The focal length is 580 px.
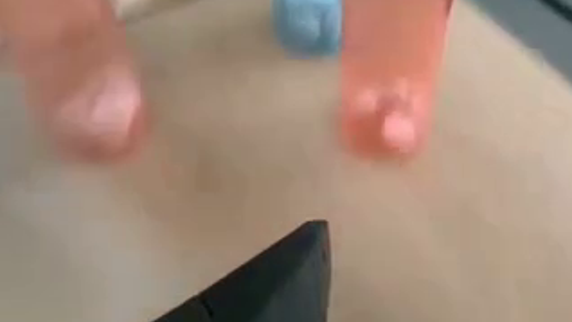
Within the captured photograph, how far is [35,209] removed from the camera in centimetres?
14.0

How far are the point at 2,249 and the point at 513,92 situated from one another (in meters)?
0.127

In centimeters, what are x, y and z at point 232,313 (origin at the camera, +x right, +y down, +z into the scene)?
(-0.6, 1.8, 7.3)

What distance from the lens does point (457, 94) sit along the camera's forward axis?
155mm

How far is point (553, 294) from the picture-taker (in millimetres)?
118

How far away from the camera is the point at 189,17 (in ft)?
0.584

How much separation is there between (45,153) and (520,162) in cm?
11.4

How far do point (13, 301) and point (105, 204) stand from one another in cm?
2.5

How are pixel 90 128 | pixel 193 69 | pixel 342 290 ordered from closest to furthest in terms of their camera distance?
pixel 342 290 < pixel 90 128 < pixel 193 69

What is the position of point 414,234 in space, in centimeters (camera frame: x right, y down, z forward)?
(2.9, 1.7, 12.9)

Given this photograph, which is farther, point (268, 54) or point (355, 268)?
point (268, 54)

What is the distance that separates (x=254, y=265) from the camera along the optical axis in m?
0.087

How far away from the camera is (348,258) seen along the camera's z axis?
12.7 centimetres

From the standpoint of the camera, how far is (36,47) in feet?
0.401

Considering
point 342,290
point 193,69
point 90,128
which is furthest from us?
point 193,69

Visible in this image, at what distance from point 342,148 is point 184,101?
43 mm

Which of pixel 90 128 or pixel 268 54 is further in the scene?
pixel 268 54

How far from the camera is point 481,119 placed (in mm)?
149

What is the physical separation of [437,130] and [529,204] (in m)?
0.030

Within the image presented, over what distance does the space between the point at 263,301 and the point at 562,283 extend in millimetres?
77

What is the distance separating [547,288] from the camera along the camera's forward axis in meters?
0.119

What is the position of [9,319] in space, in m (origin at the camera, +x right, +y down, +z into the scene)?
(-0.051, 0.030, 0.124)
